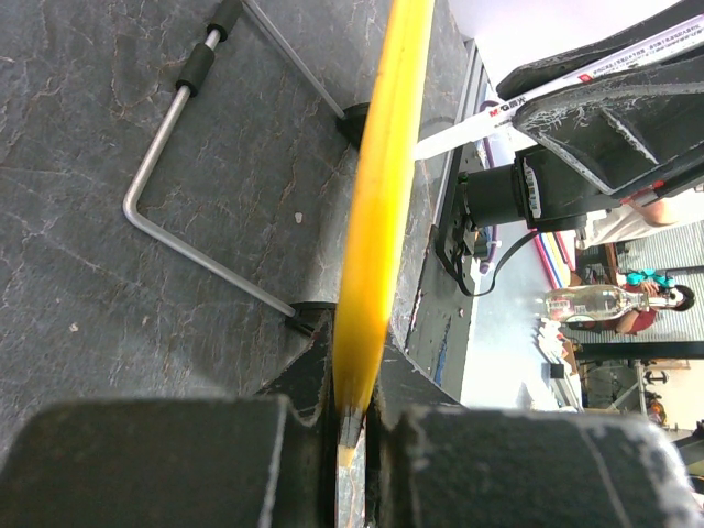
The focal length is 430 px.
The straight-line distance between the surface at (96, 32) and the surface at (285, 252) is 5.2 inches.
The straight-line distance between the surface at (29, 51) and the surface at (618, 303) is 32.3 inches.
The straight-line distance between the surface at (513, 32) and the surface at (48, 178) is 25.4 inches.
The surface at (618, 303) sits 28.8 inches from the camera.
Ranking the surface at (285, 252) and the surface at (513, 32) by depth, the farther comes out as the surface at (513, 32).
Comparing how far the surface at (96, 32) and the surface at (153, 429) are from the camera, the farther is the surface at (96, 32).
